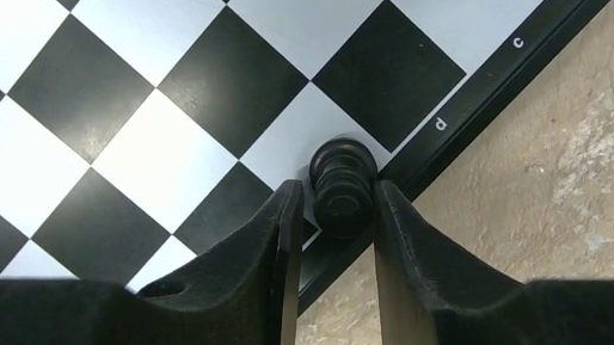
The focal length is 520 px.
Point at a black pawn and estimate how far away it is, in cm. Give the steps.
Location: (342, 166)
Opposite edges: (313, 188), (372, 188)
Size in pixels = 372 - 313 = 59 px
Actual size: about 1.6 cm
Distance = focal length * actual size / size in pixels = 520 * 1.6 / 59 = 14.1 cm
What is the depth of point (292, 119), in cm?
15.0
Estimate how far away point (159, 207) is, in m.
0.155
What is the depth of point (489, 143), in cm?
16.8
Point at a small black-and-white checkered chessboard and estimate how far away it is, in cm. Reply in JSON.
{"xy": [130, 16], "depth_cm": 14.5}
